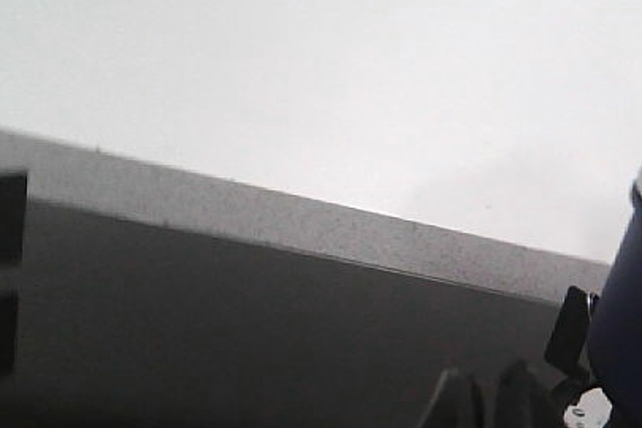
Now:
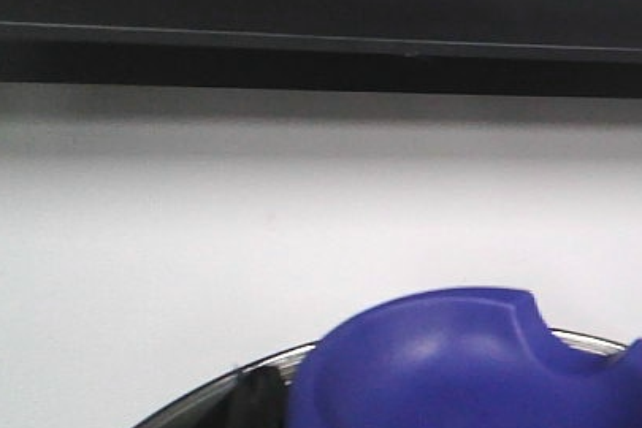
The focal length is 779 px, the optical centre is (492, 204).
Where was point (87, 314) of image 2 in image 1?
out of view
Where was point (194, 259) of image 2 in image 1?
out of view
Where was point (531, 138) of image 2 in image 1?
out of view
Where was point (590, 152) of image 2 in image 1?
out of view
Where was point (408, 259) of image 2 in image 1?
out of view
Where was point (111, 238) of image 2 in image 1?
out of view
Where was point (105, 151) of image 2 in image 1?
out of view
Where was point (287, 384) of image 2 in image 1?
on the gripper
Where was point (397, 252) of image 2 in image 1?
out of view
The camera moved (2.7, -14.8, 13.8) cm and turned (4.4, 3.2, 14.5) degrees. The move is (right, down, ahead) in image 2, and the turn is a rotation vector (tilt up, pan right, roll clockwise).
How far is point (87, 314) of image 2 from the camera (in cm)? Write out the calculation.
Match in image 1: out of view, so can't triangulate
Depth by eye ≈ 38.8 cm
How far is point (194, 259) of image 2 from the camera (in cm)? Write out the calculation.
Match in image 1: out of view, so can't triangulate
Depth by eye ≈ 39.3 cm
